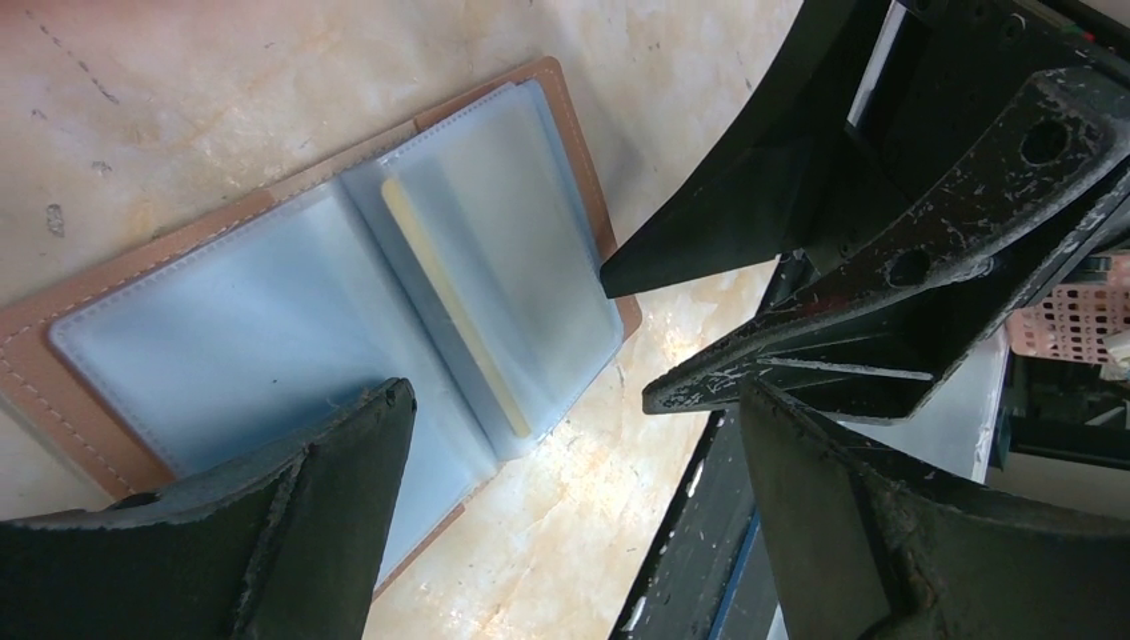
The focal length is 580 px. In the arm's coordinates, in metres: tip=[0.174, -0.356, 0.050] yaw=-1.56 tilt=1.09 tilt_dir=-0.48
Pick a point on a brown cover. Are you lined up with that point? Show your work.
Brown cover: pixel (48, 392)
Where the gripper would land, going straight down: (503, 386)
Error right in the image ≈ -0.101 m
Error up in the image ≈ 0.003 m
Image right, in the arm's axes = (cos(yaw), sin(yaw)) = (cos(-1.56), sin(-1.56)) = (0.011, -1.000)
Image up, in the arm's axes = (-sin(yaw), cos(yaw)) = (1.000, 0.011)
Move = error right * image right + error up * image up = -0.101 * (0.011, -1.000) + 0.003 * (1.000, 0.011) = (0.002, 0.101) m
Goal = tip + move = (0.174, -0.356) + (0.002, 0.101) = (0.176, -0.255) m
Distance to move = sqrt(0.002^2 + 0.101^2) = 0.101 m
Lined up (within 0.02 m)? 0.101 >= 0.02, so no
